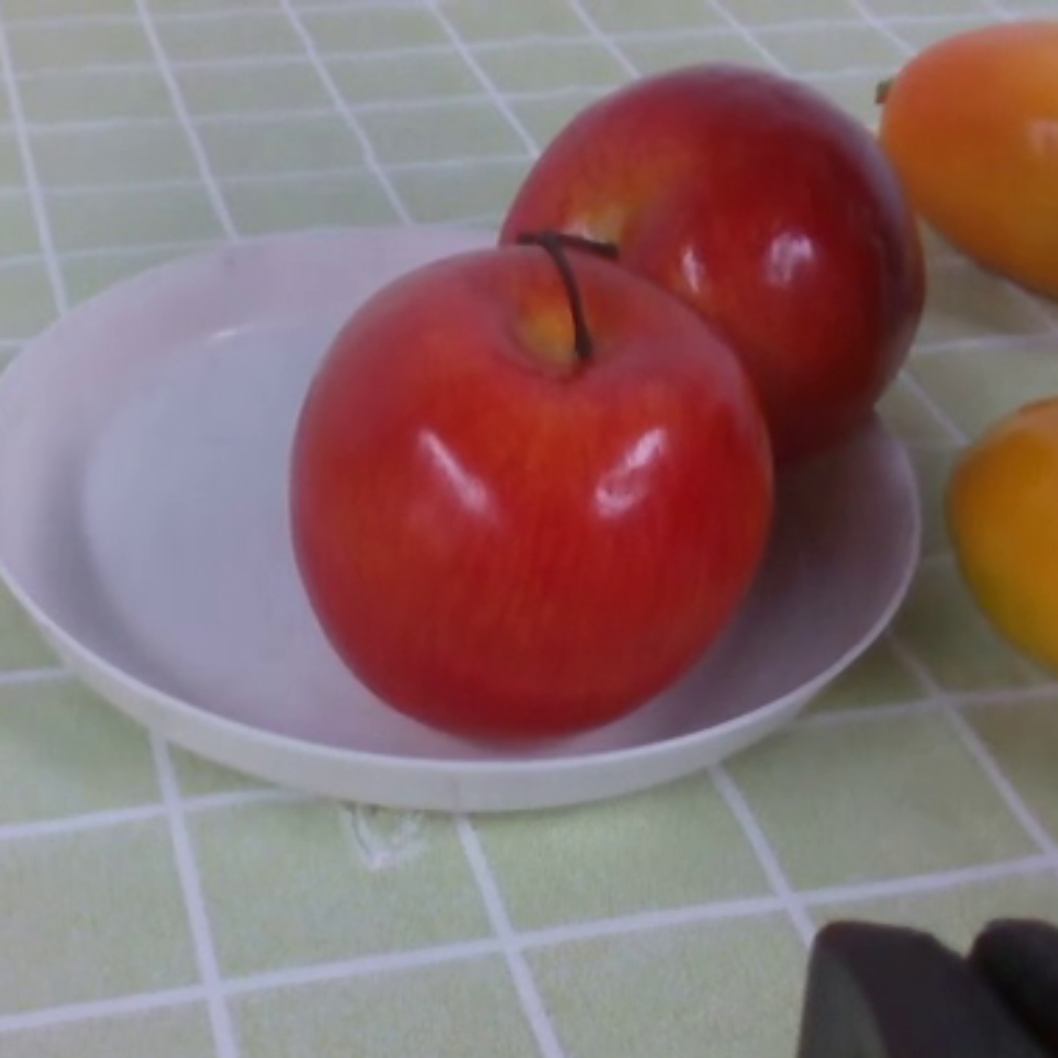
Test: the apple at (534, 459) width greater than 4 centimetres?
yes
